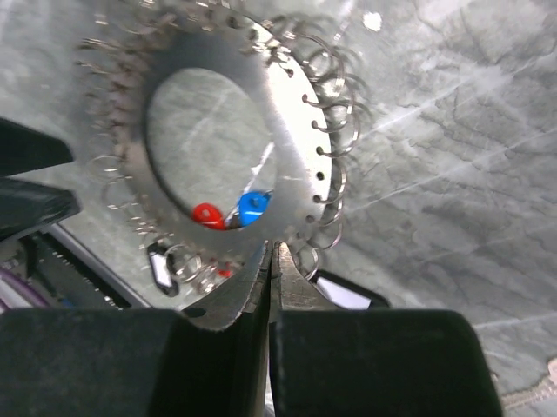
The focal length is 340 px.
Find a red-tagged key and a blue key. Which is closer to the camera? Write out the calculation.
Red-tagged key: at (205, 213), depth ≈ 20.3 cm
Blue key: at (252, 204), depth ≈ 18.2 cm
Compare the depths: 18.2 < 20.3
Closer to the camera: blue key
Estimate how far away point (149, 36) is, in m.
0.17
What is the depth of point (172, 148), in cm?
19.3
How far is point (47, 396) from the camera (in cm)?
2.9
